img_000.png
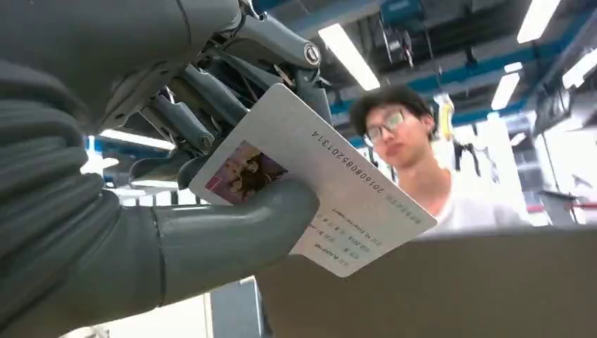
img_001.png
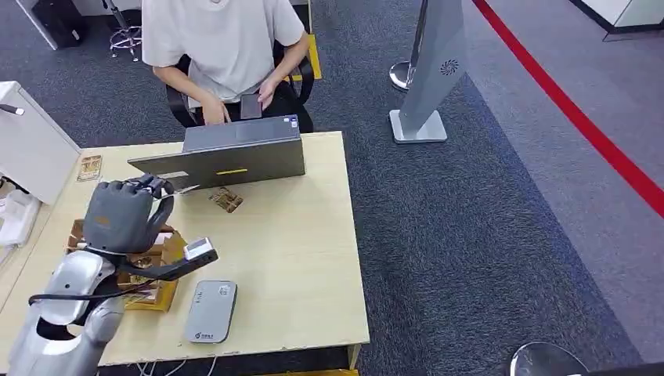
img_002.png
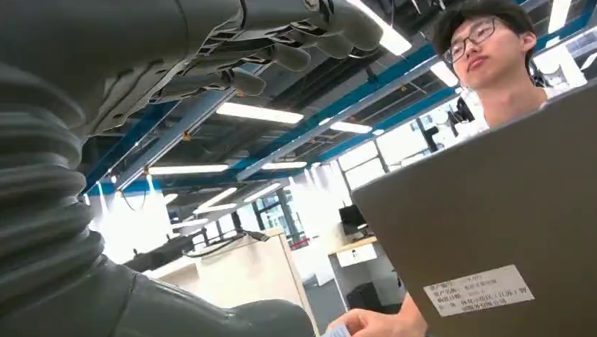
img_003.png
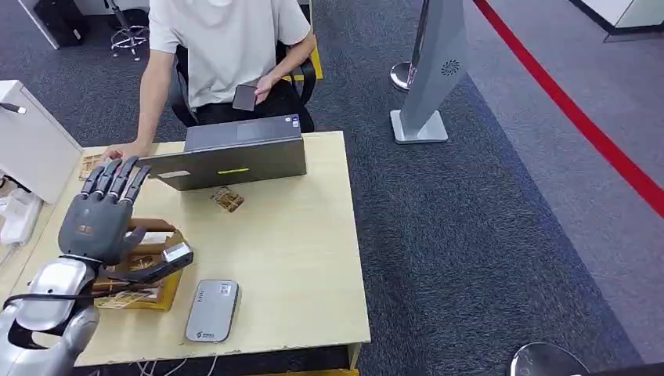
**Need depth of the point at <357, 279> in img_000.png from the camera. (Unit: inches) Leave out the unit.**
9.2

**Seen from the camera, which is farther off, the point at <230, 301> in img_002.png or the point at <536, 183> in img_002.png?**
point at <230, 301> in img_002.png

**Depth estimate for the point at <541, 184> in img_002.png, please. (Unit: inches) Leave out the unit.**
7.3

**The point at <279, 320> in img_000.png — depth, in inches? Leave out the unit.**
10.3

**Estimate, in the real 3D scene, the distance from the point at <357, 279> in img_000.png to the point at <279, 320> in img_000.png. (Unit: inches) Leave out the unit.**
3.3

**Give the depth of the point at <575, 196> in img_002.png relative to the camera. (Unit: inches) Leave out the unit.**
7.1

